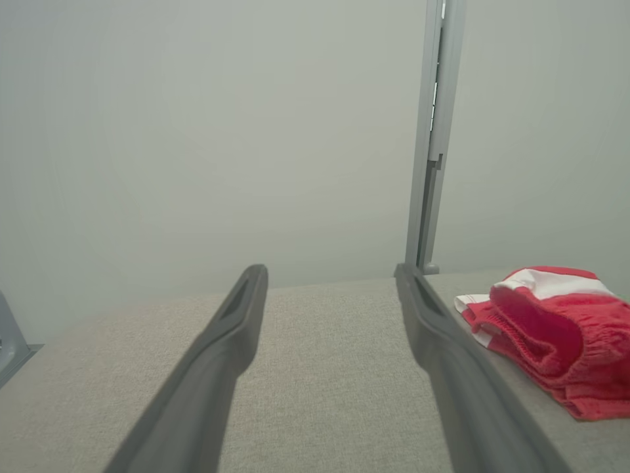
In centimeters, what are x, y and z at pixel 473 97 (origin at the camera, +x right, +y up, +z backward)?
(31.6, 27.7, -61.4)

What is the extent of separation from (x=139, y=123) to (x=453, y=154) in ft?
2.00

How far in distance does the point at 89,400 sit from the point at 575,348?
0.38 m

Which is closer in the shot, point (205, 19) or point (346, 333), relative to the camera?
point (346, 333)

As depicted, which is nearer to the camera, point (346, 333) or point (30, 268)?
point (346, 333)

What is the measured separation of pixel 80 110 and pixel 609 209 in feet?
3.69

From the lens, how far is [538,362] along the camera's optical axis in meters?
0.24

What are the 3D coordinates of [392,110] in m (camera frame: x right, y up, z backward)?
(0.150, 0.244, -0.614)

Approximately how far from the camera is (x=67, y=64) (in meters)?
0.54

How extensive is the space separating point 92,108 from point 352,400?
0.63 m

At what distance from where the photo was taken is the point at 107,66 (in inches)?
21.48

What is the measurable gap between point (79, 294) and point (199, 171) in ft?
1.27

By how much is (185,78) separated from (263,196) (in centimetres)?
24.9

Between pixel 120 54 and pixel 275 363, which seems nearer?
pixel 275 363

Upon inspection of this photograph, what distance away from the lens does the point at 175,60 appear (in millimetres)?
554

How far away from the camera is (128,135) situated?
0.59 meters

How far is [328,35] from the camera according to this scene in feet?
1.83

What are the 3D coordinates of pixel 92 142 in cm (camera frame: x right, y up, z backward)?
(-39.8, 16.9, -59.1)

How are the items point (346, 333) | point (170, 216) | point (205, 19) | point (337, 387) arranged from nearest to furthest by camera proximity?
point (337, 387) < point (346, 333) < point (205, 19) < point (170, 216)

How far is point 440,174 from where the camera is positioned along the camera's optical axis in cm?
67.3

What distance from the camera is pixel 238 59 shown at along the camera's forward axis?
56.2 centimetres

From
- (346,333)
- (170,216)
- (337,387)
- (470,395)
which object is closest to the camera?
(470,395)

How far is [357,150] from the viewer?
2.092 feet
